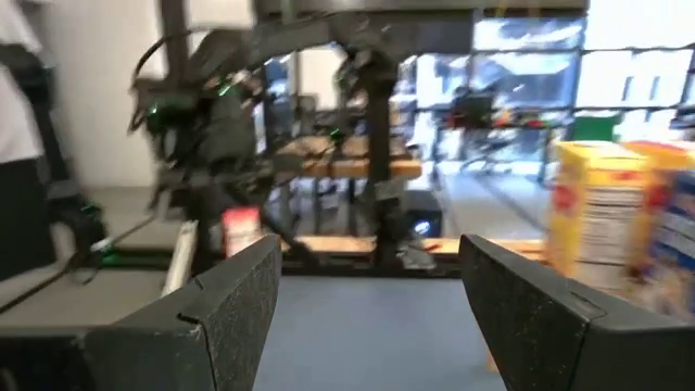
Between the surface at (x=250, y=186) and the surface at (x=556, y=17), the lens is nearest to the surface at (x=250, y=186).
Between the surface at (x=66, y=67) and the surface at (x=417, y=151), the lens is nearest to the surface at (x=417, y=151).
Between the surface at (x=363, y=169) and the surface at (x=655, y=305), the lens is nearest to the surface at (x=655, y=305).
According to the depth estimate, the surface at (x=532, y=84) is 4.16 m from the camera.
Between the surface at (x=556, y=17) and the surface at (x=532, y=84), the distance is 0.75 m.
